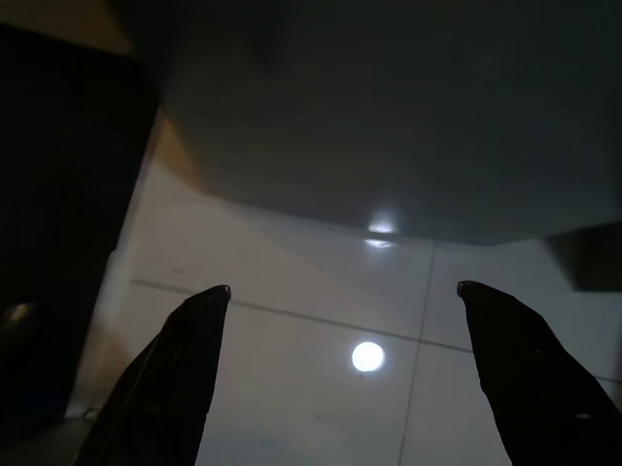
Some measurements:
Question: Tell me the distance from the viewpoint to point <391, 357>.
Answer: Approx. 68.4 cm

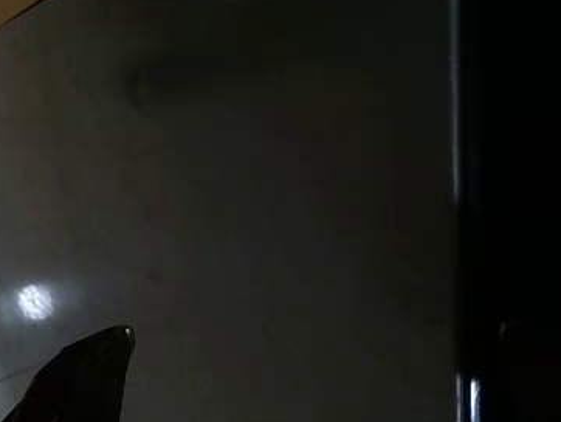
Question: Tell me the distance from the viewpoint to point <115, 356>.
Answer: Approx. 10.0 cm

